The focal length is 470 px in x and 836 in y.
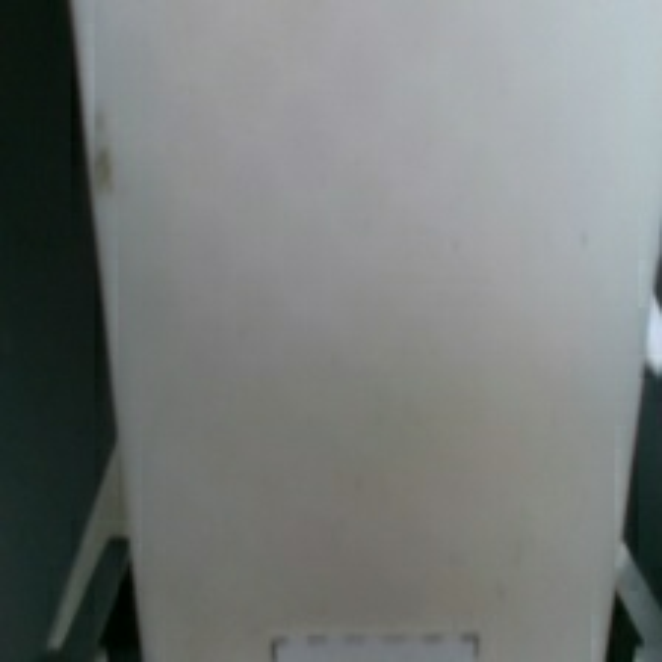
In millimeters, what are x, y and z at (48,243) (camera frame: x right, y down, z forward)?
(-132, -21, 216)

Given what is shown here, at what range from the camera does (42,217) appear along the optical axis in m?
0.213

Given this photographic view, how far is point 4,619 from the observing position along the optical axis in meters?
0.258

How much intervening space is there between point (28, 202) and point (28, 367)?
47mm

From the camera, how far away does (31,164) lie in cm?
20.9

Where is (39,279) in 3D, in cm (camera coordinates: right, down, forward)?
(-13.9, -1.2, 21.9)

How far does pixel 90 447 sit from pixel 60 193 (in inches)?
2.87

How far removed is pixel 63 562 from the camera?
250mm

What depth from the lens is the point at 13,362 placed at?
22.8cm

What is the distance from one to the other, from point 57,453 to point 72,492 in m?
0.014

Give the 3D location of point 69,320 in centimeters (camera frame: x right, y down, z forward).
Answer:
(-12.7, -0.1, 22.3)

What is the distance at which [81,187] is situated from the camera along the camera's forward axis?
0.691 ft

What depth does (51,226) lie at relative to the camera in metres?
0.214

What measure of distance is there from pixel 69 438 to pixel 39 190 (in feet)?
0.232

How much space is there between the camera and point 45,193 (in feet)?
0.693

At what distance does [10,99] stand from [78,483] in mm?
108

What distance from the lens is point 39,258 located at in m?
0.217
